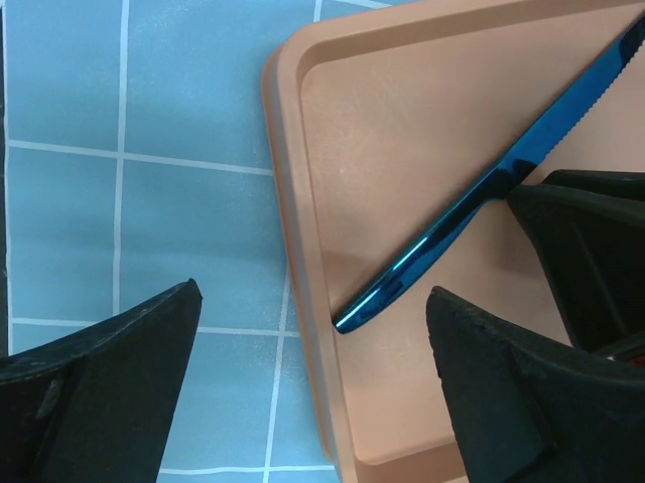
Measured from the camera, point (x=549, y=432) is 7.1 cm away.
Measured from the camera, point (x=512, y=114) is 18.7 cm away.
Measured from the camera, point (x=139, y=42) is 16.8 cm away.
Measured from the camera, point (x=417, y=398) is 20.7 cm away.
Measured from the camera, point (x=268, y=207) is 19.1 cm away.
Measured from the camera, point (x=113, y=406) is 8.8 cm away.
